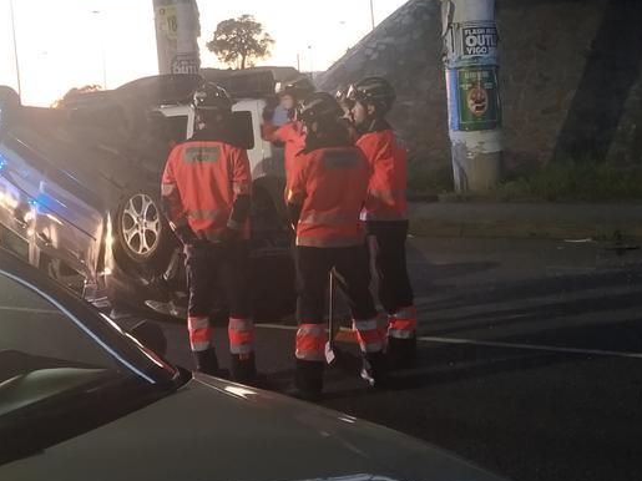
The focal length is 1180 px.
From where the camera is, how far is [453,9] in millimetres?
20204

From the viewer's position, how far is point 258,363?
822 centimetres

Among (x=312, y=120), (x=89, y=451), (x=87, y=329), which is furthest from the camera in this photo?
(x=312, y=120)

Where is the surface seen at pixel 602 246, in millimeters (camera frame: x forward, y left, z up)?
(13630, -3190, -55)

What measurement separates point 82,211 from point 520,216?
24.4ft

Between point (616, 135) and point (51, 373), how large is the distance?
2168 centimetres

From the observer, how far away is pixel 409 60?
28.0m

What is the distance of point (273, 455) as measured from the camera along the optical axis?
9.69 ft

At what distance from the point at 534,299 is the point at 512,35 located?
59.4 feet

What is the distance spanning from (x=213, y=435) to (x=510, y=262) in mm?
9874

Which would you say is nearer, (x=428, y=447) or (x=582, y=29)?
(x=428, y=447)

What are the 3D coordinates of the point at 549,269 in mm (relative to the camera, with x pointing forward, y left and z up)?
(11883, -2254, -284)

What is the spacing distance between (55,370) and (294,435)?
922mm

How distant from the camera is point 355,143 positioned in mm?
7463

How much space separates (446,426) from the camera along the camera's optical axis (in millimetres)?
6346

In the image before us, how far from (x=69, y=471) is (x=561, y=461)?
3430 mm

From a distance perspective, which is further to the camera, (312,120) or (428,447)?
(312,120)

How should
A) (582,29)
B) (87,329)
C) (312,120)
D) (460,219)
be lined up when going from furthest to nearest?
(582,29)
(460,219)
(312,120)
(87,329)

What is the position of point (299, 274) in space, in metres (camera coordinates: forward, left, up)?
(6.91, 0.13, -0.20)

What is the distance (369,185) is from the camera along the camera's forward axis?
745 centimetres

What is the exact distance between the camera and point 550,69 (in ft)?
84.7

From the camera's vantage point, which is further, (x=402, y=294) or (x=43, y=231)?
(x=43, y=231)

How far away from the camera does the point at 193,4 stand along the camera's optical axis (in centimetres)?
2378
